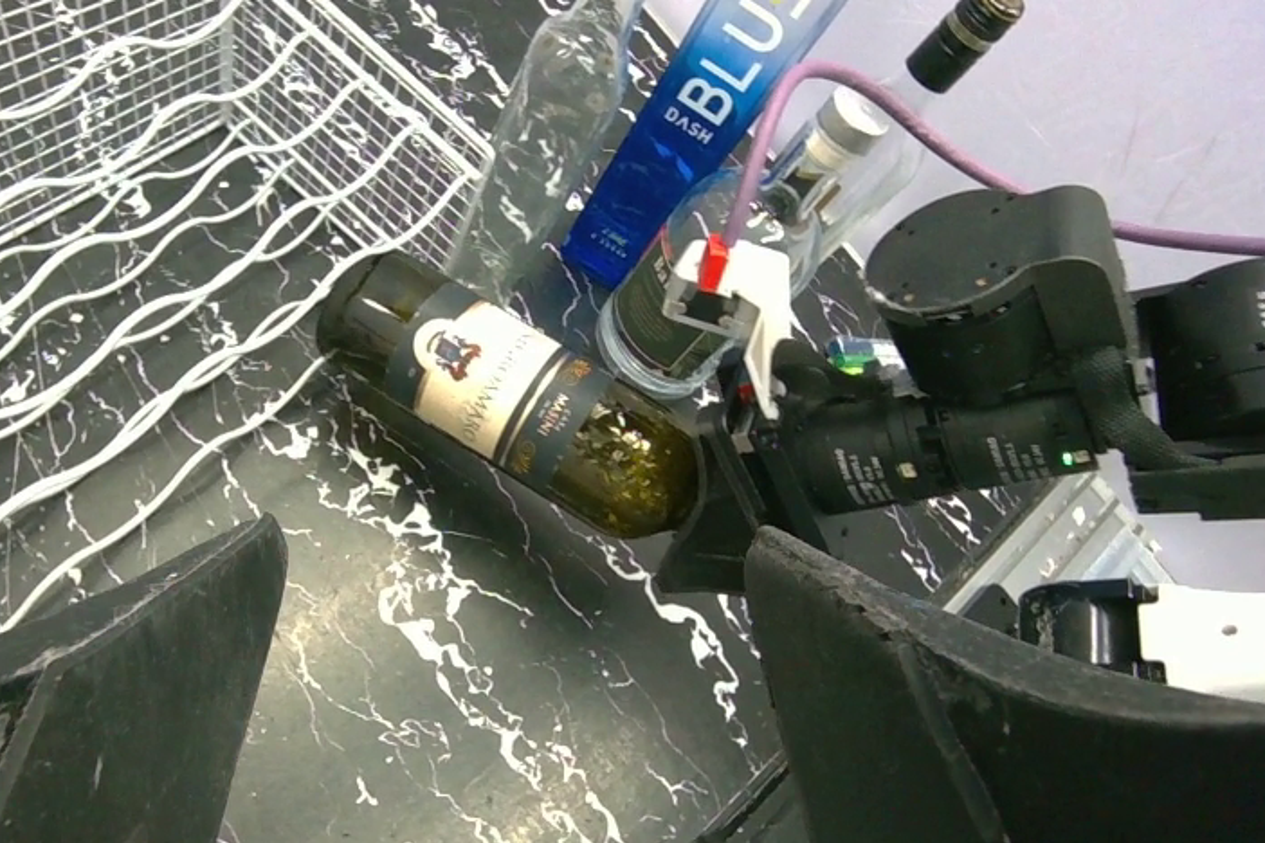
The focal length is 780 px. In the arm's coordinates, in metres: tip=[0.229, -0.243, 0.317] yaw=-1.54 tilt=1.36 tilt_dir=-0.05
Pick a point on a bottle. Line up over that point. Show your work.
Bottle: pixel (436, 346)
Where the gripper would land: (314, 722)
Error right in the image ≈ 0.028 m
Error up in the image ≈ 0.170 m
Image right, in the arm's axes = (cos(yaw), sin(yaw)) = (cos(-1.54), sin(-1.54)) = (0.031, -1.000)
Image up, in the arm's axes = (-sin(yaw), cos(yaw)) = (1.000, 0.031)
Move = error right * image right + error up * image up = 0.028 * (0.031, -1.000) + 0.170 * (1.000, 0.031) = (0.171, -0.023) m
Goal = tip + move = (0.229, -0.243) + (0.171, -0.023) = (0.400, -0.266) m
Length of the move = sqrt(0.171^2 + (-0.023)^2) = 0.173 m
Lined up to begin with (within 0.02 m)? 0.173 >= 0.02, so no
